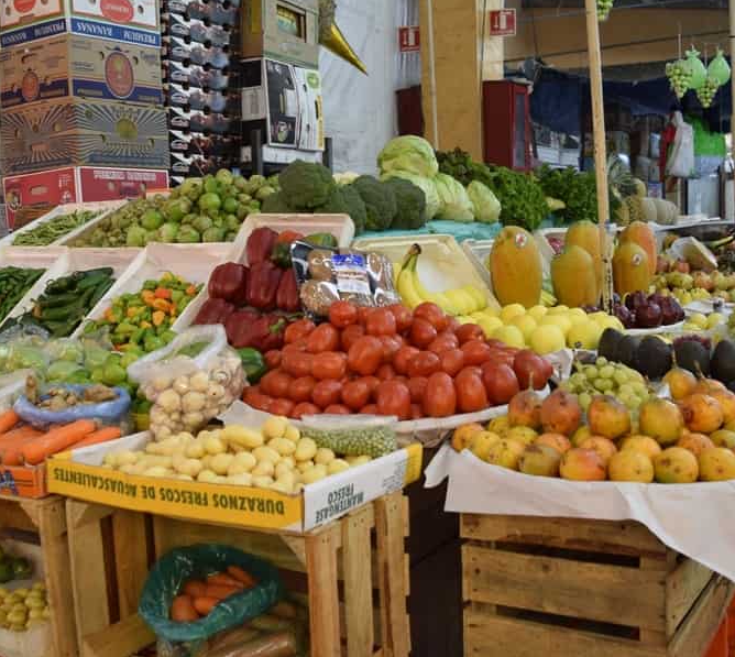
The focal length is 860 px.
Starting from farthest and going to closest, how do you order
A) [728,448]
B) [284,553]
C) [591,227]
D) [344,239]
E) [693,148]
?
[693,148] → [591,227] → [344,239] → [284,553] → [728,448]

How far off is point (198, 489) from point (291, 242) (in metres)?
1.50

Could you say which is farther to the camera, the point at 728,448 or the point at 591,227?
the point at 591,227

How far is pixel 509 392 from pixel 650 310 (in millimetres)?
1527

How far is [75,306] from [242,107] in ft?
10.0

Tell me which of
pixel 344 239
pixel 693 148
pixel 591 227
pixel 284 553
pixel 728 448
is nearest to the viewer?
pixel 728 448

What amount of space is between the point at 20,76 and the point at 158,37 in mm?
889

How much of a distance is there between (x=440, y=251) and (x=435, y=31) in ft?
18.5

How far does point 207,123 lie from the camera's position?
605 centimetres

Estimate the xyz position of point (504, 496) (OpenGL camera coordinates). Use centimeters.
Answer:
(33, -40, -208)

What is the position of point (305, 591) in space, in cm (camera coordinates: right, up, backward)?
(-19, -78, -257)

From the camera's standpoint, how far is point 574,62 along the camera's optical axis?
671 inches

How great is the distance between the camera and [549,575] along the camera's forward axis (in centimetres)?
203

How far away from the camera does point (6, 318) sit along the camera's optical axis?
12.6ft

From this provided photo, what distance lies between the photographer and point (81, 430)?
2.43 metres

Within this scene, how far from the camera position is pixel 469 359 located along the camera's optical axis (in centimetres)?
276

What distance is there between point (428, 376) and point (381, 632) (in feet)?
2.66

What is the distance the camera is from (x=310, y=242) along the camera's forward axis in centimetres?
344

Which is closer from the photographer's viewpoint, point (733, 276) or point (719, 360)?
point (719, 360)

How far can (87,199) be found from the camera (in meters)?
5.10

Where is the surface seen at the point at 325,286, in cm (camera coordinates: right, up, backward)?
(-15, 15, -312)

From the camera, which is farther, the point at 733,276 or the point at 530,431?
the point at 733,276

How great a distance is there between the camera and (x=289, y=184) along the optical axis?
12.8 ft
